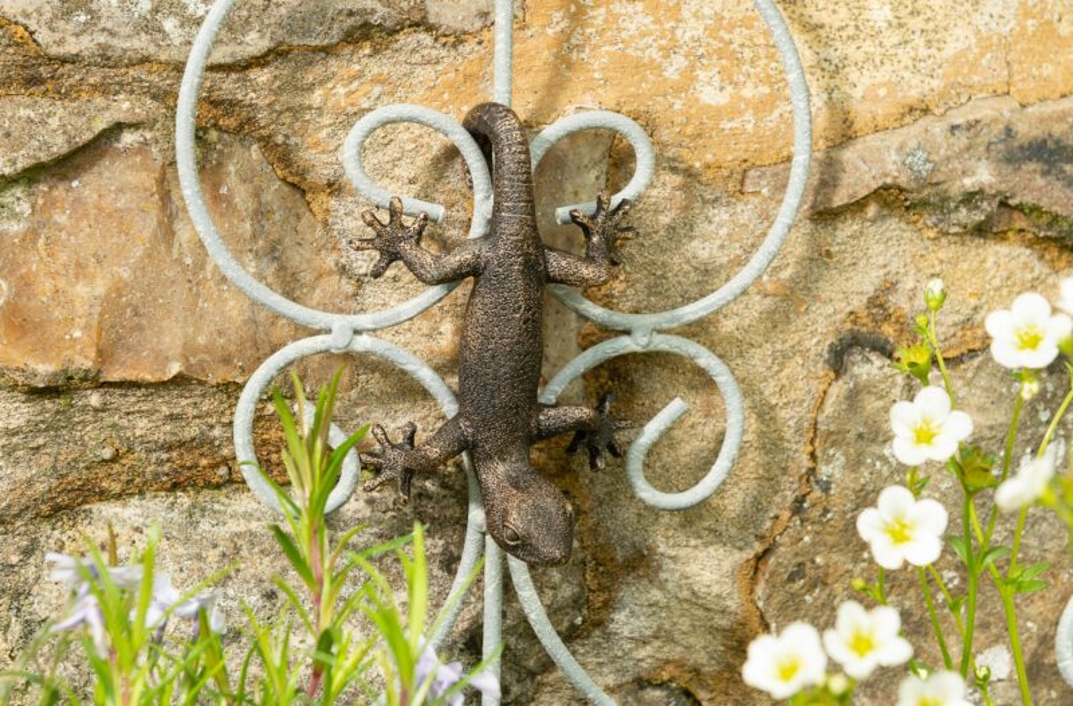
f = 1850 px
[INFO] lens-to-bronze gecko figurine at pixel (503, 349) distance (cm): 53.4
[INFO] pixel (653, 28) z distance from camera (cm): 56.0
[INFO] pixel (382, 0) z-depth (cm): 54.9
